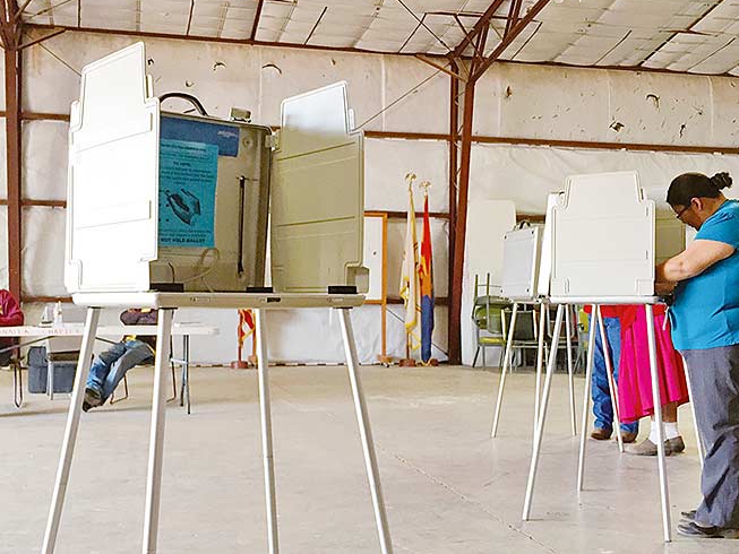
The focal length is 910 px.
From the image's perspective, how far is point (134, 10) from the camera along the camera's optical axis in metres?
10.00

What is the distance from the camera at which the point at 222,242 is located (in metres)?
2.28

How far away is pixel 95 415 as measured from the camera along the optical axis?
6316 mm

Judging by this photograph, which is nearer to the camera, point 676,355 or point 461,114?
point 676,355

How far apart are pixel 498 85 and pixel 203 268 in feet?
32.0

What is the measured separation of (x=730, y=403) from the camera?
3.06 m

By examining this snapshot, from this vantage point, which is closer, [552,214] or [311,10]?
[552,214]

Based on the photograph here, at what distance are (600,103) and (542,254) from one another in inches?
295

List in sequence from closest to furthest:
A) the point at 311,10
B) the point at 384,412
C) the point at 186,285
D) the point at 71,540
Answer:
the point at 186,285 < the point at 71,540 < the point at 384,412 < the point at 311,10

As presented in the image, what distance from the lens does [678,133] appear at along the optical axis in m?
11.9

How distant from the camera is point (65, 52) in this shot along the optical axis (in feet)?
34.1

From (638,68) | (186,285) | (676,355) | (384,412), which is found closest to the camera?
(186,285)

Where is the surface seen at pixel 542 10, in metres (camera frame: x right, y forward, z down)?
(1.91, 10.06, -2.93)

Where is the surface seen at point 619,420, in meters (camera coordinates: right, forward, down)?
(1.33, 4.85, 0.76)

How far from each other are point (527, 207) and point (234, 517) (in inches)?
338

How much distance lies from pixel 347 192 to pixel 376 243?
28.5ft

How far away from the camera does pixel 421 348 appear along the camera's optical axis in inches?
433

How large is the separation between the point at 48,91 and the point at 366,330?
4.56 metres

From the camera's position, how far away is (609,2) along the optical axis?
9766 mm

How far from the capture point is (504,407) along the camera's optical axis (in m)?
6.89

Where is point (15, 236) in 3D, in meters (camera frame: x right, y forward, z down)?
(-3.88, 10.07, -0.44)

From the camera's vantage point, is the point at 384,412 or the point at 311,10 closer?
the point at 384,412

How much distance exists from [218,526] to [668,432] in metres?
2.67
